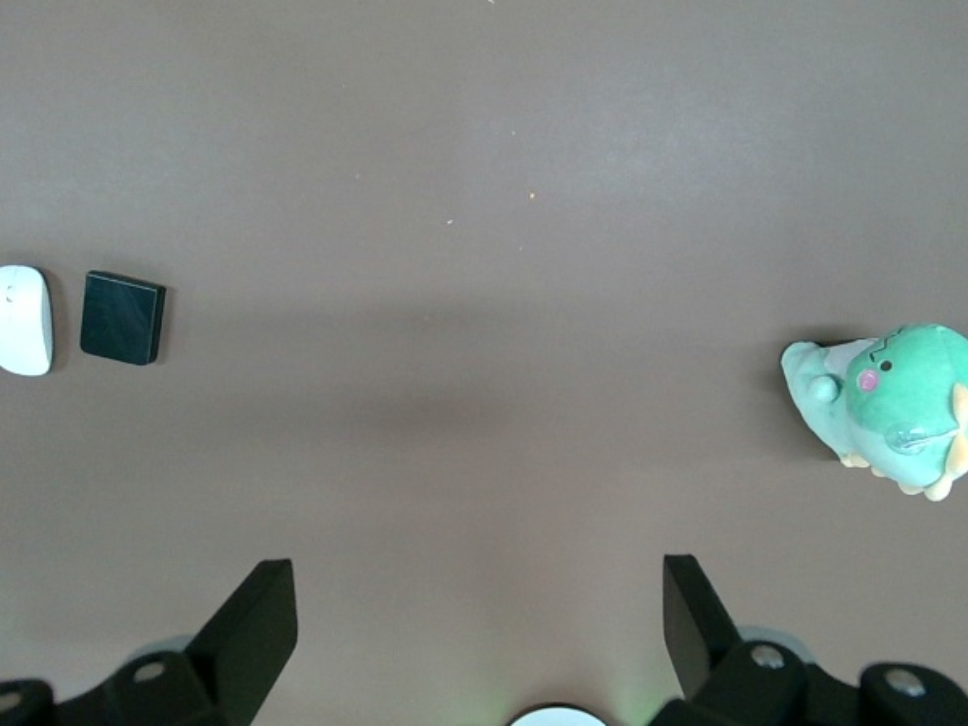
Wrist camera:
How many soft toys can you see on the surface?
There is one soft toy.
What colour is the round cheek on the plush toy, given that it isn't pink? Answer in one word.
Pink.
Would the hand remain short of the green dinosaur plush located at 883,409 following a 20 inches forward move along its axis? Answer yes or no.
no
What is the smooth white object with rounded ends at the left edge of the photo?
It looks like a computer mouse.
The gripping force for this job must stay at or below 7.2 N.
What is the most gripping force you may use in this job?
I may use at most 7.2 N of gripping force.
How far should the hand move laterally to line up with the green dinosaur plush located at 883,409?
right: 11 inches
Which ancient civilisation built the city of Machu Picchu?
The Inca
